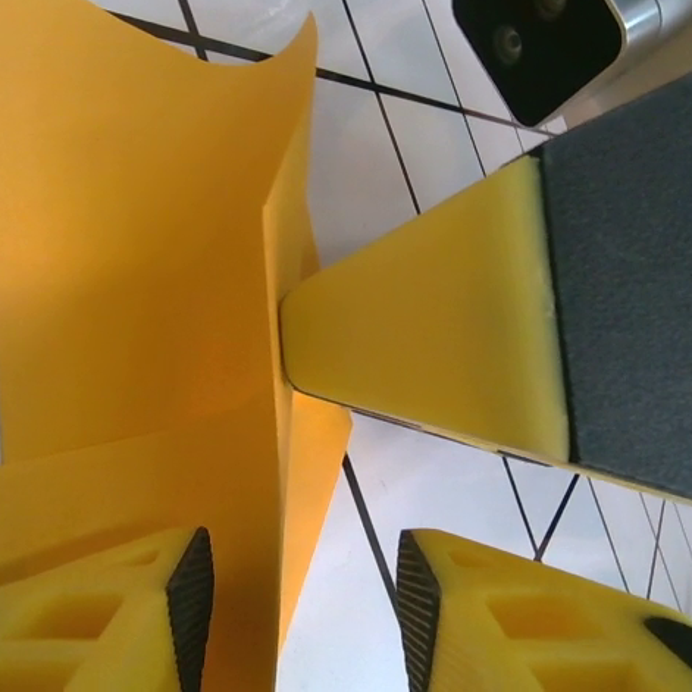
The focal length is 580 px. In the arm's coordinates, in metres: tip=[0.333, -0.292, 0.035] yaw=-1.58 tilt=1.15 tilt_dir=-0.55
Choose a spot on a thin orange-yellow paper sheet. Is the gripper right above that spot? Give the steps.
Thin orange-yellow paper sheet: at (140, 166)
Spot straight below the gripper: (304, 554)
Gap right in the image ≈ -0.025 m
Gap up in the image ≈ 0.078 m
Image right, in the arm's axes = (cos(yaw), sin(yaw)) = (cos(-1.58), sin(-1.58)) = (-0.009, -1.000)
Image up, in the arm's axes = (-sin(yaw), cos(yaw)) = (1.000, -0.009)
Move = gap right × image right + gap up × image up = -0.025 × (-0.009, -1.000) + 0.078 × (1.000, -0.009) = (0.078, 0.024) m
Goal = tip + move = (0.333, -0.292) + (0.078, 0.024) = (0.411, -0.268) m
Length of the move = √(0.078² + 0.024²) = 0.082 m
Lined up (within 0.02 m)? 0.082 ≥ 0.02, so no
